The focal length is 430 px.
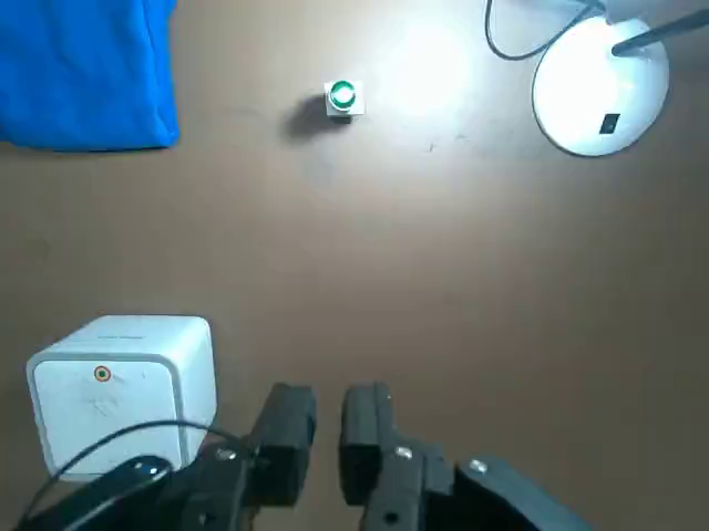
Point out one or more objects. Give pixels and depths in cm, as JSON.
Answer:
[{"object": "switch", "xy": [608, 123], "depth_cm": 44.1}, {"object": "white rounded box", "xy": [123, 382], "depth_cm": 41.4}, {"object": "green button", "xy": [341, 96], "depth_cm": 38.7}, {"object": "folded blue cloth", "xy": [83, 65], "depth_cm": 41.8}]

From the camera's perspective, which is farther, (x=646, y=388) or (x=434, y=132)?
(x=646, y=388)

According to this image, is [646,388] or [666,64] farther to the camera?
[646,388]

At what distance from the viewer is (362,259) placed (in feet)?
1.65

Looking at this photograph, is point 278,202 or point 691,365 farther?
point 691,365

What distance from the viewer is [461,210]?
0.49m

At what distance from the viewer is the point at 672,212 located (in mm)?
492

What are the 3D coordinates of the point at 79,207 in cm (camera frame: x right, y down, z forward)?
(-31.8, -7.2, 48.5)

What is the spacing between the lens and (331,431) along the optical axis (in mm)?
564

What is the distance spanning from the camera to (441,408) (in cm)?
55.7

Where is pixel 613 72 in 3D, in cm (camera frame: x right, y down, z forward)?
(25.9, -20.1, 43.1)

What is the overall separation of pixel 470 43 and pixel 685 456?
60.8 centimetres

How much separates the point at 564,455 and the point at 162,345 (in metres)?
0.53

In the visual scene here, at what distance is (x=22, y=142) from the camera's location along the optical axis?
1.462 ft

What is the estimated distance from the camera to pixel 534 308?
1.712 feet

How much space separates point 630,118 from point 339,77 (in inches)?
12.21

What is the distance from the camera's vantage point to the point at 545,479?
588 millimetres

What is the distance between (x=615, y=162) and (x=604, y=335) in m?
0.21
